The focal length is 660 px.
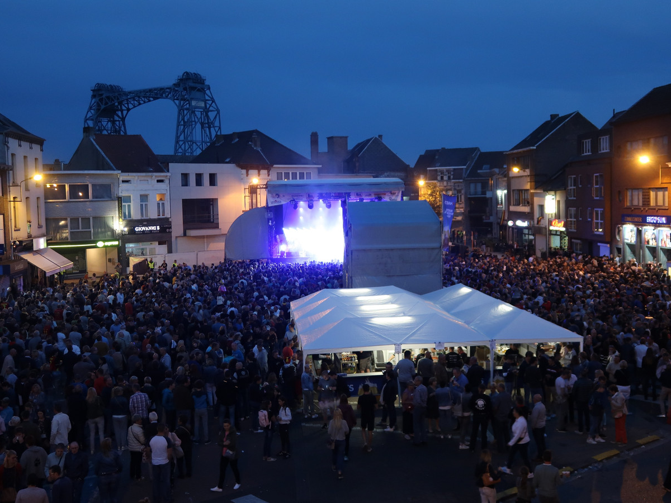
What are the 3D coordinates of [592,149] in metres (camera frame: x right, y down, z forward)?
(15.44, -6.12, 39.43)

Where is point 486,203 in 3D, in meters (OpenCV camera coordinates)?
(14.90, -4.76, 65.01)

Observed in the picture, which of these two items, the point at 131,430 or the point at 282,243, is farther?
the point at 282,243

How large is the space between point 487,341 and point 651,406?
3.60m

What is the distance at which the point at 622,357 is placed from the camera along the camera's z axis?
45.1 feet

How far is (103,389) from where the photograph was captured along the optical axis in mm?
11501

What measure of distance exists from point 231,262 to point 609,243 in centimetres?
2068

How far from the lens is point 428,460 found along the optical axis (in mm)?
10814

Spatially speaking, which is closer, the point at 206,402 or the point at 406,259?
the point at 206,402

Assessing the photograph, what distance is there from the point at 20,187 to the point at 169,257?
35.6 feet

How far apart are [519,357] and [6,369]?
34.6 feet

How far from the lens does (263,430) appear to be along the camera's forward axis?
12680 millimetres

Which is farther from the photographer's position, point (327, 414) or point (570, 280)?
point (570, 280)

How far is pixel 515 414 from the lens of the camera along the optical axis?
9.85 metres

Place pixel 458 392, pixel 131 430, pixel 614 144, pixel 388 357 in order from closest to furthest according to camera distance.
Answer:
pixel 131 430, pixel 458 392, pixel 388 357, pixel 614 144

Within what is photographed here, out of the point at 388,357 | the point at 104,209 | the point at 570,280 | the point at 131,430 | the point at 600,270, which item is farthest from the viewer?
the point at 104,209

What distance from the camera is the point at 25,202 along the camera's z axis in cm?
3438

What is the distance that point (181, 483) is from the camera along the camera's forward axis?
10.3 meters

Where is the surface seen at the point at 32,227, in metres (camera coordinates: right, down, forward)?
(-16.22, -1.30, 35.88)

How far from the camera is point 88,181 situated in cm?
4240

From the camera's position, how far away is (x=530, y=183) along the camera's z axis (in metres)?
48.7

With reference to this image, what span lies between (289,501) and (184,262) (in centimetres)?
3388

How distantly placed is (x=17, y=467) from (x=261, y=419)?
3587 mm
